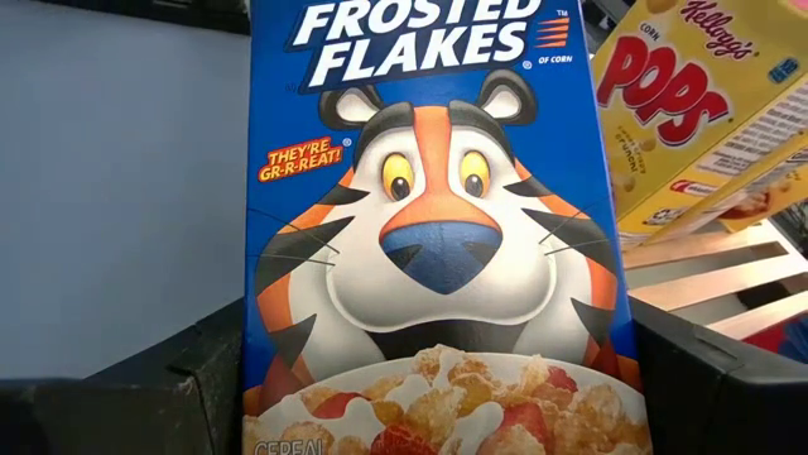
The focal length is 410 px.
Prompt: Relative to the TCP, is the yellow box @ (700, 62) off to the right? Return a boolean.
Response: True

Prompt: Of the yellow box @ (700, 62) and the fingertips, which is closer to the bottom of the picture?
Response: The fingertips.

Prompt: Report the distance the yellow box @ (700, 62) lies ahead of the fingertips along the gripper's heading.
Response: 0.068 m.

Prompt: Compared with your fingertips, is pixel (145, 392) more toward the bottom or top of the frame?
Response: Bottom.

